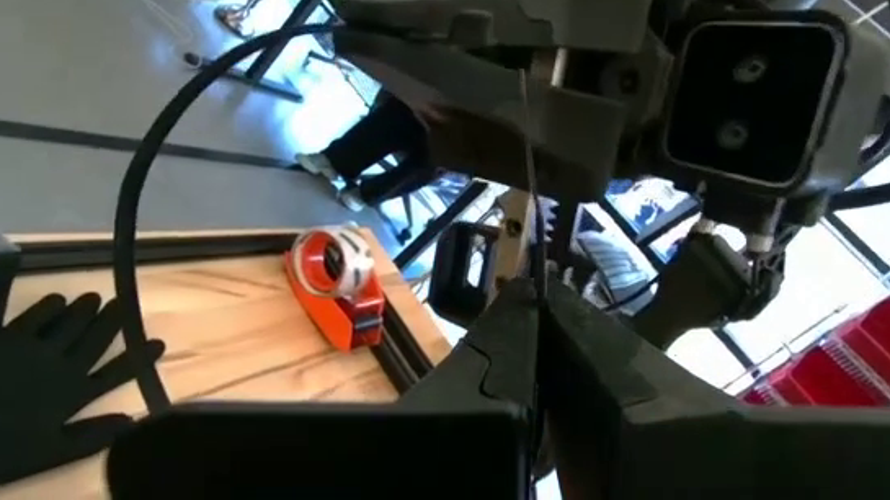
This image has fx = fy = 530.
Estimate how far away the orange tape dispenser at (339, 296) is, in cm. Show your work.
Real size ≈ 15.7 cm
Endpoints: (320, 228), (353, 346)
Size in pixels = sqrt((353 - 320)^2 + (346 - 228)^2) = 123 px
Distance from the camera = focal length * real size / size in pixels = 530 * 15.7 / 123 = 67.7 cm
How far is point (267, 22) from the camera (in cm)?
370.0
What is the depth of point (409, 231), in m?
3.200
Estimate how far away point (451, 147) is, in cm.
15.3
